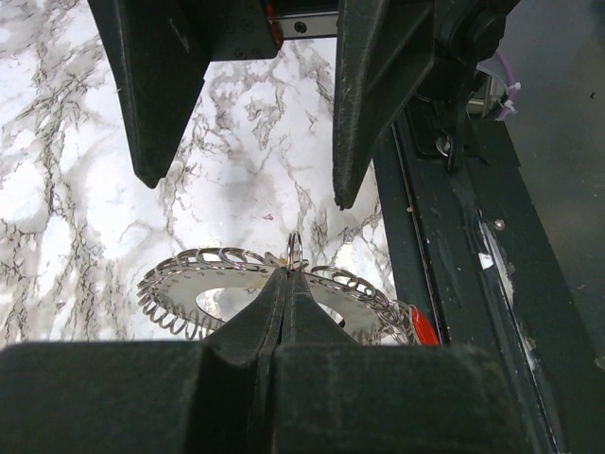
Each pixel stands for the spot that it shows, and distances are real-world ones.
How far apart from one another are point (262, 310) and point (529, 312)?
1.006ft

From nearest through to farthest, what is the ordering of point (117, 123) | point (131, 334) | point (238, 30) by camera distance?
1. point (238, 30)
2. point (131, 334)
3. point (117, 123)

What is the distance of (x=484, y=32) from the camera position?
0.317 metres

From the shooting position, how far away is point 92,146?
364mm

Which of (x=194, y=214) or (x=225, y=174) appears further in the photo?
(x=225, y=174)

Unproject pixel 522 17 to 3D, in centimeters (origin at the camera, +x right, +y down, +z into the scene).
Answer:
(31.5, -31.0, 53.0)

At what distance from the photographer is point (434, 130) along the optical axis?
40.2 cm

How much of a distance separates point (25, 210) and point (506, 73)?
553mm

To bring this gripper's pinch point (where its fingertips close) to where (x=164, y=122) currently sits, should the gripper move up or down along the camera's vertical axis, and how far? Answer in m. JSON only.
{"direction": "up", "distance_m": 0.065}

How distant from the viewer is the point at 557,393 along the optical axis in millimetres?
290

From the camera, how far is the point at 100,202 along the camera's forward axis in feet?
1.101

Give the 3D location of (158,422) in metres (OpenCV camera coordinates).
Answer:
(-0.012, 0.015, 0.030)

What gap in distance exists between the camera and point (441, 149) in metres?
0.393

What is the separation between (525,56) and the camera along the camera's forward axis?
0.488 meters

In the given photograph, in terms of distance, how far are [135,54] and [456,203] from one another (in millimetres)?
319

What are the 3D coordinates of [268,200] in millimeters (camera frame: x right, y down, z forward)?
(-34, -29, 352)

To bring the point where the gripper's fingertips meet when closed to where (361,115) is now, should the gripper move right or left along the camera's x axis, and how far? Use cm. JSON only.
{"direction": "right", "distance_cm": 2.4}

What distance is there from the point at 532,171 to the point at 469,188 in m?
0.081

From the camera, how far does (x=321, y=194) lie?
361 millimetres

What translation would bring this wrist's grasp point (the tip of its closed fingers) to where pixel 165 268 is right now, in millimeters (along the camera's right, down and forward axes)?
(-58, -2, 22)

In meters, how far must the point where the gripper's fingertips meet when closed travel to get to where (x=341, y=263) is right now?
0.184

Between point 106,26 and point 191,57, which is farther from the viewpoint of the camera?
point 191,57

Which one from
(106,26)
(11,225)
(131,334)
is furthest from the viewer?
(11,225)

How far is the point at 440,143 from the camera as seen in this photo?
39.6 centimetres

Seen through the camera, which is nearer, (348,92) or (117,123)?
(348,92)

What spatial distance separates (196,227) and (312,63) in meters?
0.255

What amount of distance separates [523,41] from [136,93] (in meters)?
0.555
